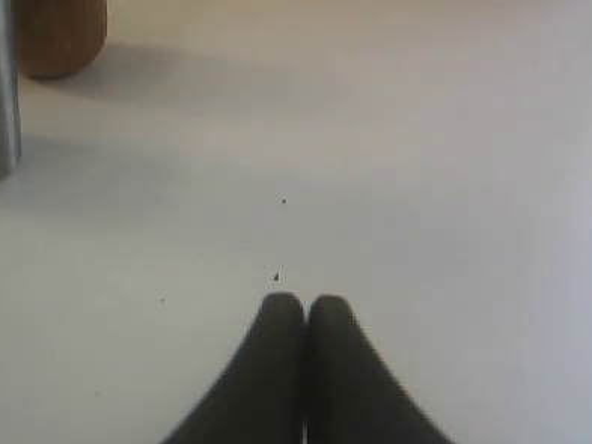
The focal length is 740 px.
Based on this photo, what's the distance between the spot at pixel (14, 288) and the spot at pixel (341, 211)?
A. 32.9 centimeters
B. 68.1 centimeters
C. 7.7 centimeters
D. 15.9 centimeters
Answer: D.
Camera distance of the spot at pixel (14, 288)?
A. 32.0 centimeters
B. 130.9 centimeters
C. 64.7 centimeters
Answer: A.
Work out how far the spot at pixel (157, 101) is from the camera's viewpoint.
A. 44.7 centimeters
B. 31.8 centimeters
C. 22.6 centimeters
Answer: A.
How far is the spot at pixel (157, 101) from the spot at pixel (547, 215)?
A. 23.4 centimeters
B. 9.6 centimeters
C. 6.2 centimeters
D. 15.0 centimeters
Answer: A.
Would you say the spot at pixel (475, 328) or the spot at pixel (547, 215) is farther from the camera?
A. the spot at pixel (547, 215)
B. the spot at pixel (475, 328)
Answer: A.
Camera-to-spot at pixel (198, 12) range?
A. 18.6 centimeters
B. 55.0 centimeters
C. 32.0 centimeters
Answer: B.
